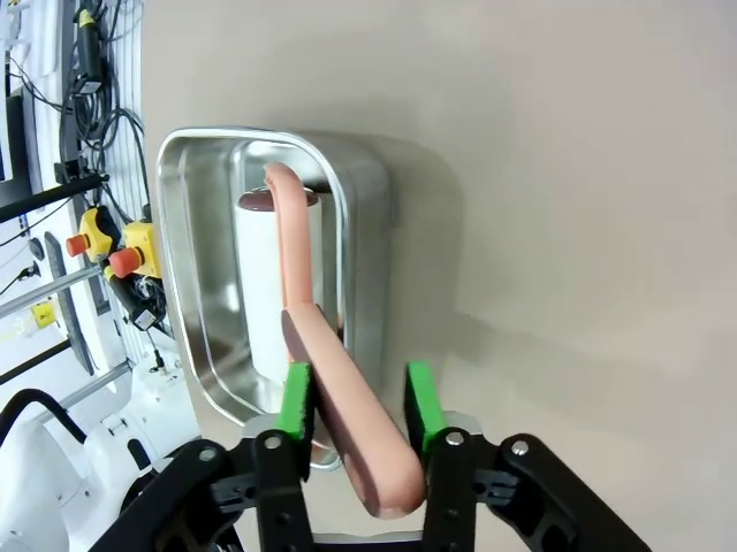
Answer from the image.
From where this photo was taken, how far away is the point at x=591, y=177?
In camera coordinates, the point at x=591, y=177 has a depth of 6.0 inches.
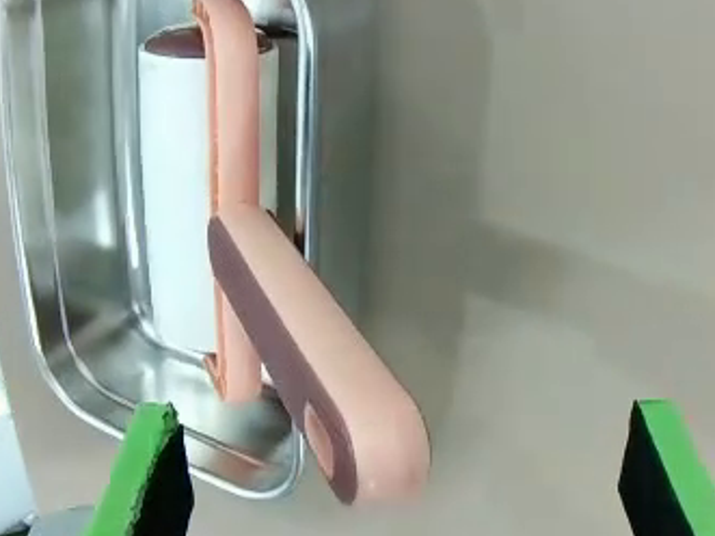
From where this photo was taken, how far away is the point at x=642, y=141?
In camera coordinates, the point at x=642, y=141 has a depth of 8.4 inches.
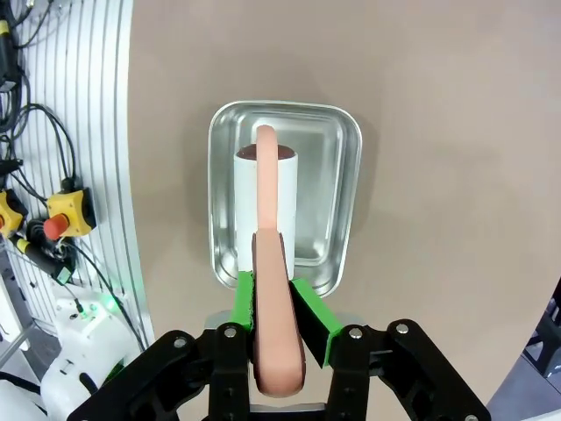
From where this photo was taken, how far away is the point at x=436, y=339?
In camera coordinates, the point at x=436, y=339 has a depth of 15.2 inches.
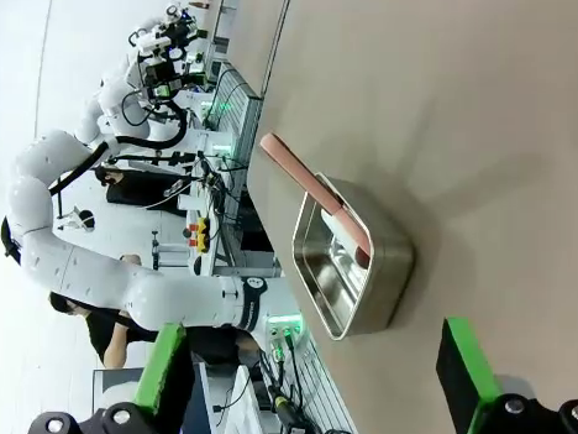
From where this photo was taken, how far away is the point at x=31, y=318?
In camera coordinates, the point at x=31, y=318 has a depth of 131.7 inches.
